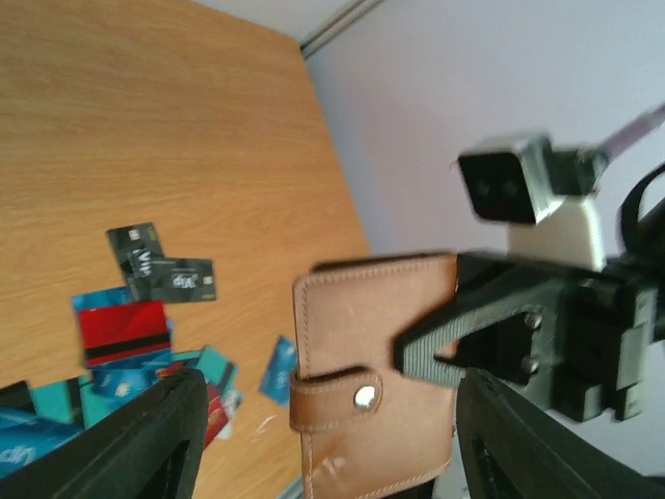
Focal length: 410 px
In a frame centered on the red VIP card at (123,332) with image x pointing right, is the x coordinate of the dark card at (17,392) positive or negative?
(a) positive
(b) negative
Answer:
b
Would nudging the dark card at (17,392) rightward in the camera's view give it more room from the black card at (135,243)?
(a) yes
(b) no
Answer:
b
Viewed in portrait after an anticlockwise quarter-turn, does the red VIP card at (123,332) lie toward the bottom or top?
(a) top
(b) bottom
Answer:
b
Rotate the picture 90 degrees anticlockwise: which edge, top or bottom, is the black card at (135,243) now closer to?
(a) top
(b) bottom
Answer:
b
